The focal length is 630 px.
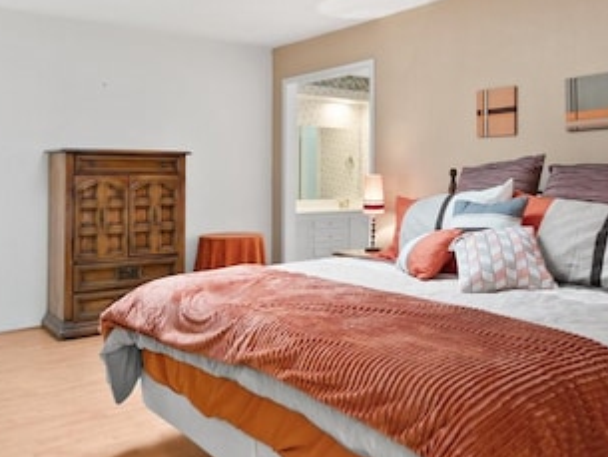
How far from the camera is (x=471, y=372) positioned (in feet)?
5.37

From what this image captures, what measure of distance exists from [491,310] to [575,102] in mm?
1789

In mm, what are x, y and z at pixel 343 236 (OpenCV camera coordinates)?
(430, 62, 6541)

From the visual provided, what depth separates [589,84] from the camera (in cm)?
342

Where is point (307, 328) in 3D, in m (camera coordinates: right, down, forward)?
(0.02, 0.32, 2.12)

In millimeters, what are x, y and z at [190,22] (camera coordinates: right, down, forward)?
(-930, -1712, 5159)

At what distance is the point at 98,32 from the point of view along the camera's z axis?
521cm

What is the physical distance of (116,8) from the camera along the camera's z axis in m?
4.74

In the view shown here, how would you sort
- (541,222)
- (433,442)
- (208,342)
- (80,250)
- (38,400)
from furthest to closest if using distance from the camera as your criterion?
(80,250) > (38,400) > (541,222) > (208,342) > (433,442)

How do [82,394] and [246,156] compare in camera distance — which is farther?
[246,156]

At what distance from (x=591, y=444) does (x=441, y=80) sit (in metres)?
3.20

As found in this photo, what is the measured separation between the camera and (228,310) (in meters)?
2.43

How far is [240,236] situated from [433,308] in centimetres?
340

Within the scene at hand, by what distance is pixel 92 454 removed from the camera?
9.71ft

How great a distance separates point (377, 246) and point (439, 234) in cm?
173

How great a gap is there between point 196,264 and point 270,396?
12.5 feet

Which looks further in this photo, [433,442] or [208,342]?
[208,342]

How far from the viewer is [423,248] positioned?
3095mm

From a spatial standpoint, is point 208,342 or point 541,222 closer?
point 208,342

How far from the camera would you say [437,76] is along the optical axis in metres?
4.38

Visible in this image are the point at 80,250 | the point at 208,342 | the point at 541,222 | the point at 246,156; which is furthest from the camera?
the point at 246,156

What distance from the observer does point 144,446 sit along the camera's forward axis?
302cm

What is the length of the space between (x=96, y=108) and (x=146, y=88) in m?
0.46
